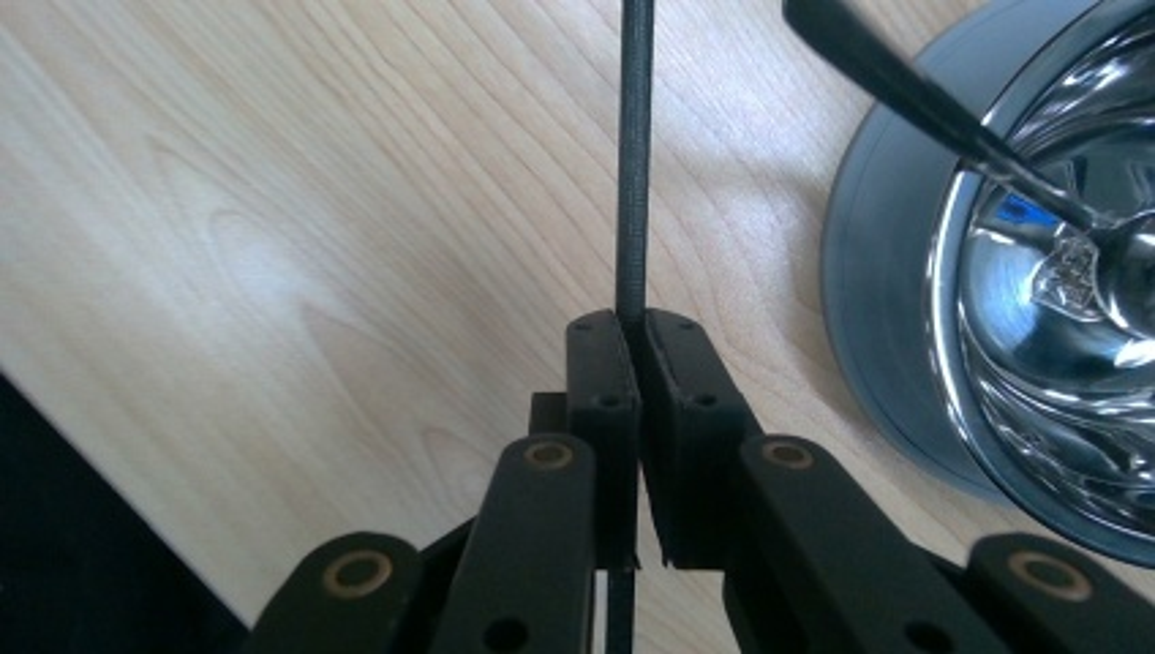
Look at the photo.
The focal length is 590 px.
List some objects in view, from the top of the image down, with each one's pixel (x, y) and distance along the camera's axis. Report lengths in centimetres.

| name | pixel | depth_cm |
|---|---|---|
| metal spoon | [837, 31] | 8.8 |
| gray round plate | [892, 186] | 17.1 |
| shiny metal bowl | [965, 317] | 17.3 |

